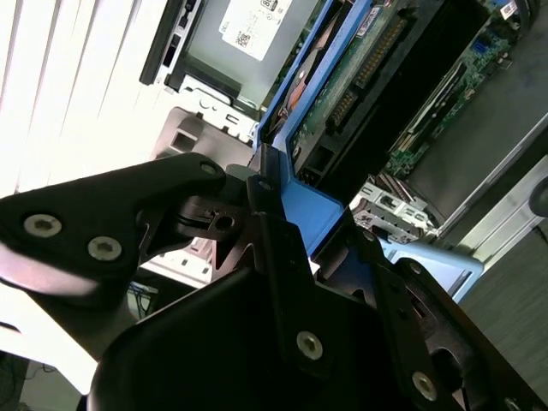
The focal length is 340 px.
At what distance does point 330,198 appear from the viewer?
0.130m

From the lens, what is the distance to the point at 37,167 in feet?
1.633

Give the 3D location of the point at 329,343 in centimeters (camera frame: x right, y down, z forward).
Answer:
(1.1, 2.8, 6.8)

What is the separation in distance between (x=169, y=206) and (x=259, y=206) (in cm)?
2.6

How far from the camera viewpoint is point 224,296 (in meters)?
0.075

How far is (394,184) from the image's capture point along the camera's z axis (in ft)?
1.473

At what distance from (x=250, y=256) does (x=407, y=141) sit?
42.9cm

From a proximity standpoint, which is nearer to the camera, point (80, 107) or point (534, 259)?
point (80, 107)

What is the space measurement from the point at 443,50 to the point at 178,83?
8.85 inches

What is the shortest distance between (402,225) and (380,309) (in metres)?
0.344

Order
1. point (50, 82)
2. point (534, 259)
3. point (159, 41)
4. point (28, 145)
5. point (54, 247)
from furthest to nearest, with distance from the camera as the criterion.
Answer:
point (534, 259)
point (28, 145)
point (50, 82)
point (159, 41)
point (54, 247)

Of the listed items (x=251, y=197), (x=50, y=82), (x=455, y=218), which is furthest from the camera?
(x=50, y=82)

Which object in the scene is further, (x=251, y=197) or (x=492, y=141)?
(x=492, y=141)

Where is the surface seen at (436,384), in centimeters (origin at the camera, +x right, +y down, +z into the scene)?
(3.4, 3.8, 7.1)

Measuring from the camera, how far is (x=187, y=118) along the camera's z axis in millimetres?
461

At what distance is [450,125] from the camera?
18.04 inches

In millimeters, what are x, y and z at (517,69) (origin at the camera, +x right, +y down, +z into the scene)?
(287, -157, 393)

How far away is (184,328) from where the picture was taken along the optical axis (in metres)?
0.064

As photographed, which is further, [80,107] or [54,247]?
[80,107]

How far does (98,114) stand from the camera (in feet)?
1.513

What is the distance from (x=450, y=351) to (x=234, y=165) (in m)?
0.095

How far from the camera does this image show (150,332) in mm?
60

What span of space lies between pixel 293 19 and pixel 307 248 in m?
0.216
